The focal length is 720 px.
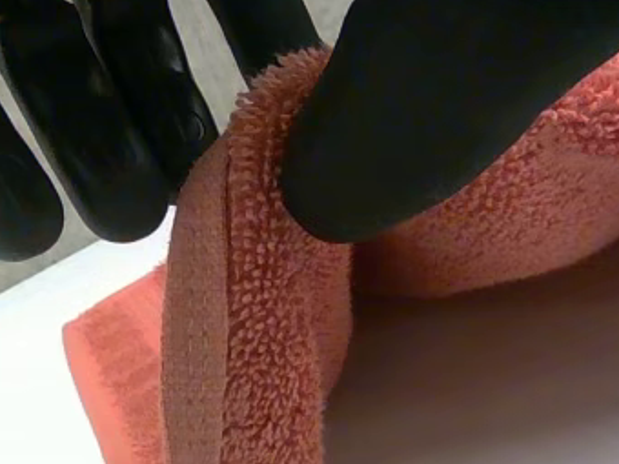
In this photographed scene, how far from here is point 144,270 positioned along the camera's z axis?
0.57 meters

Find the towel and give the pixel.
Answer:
[257, 408]

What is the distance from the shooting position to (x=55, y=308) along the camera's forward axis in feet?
1.84

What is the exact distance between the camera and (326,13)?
0.72 meters

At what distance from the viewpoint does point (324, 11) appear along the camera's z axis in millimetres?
719

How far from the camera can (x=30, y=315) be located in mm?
563
